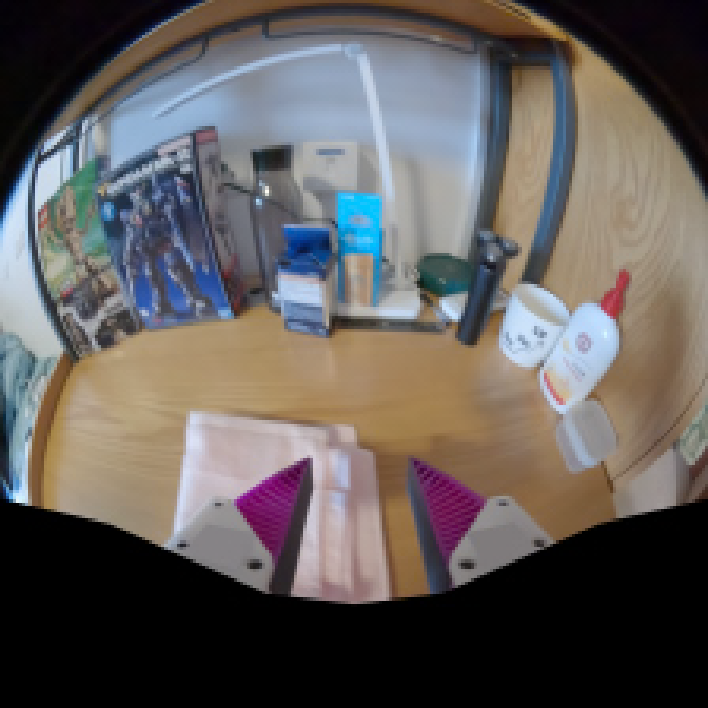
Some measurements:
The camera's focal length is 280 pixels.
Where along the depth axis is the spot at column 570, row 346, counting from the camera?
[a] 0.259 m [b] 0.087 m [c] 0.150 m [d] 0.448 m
a
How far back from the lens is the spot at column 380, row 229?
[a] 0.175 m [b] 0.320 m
b
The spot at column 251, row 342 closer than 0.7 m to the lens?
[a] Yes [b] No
a
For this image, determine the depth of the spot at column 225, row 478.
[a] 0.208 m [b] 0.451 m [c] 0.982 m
a
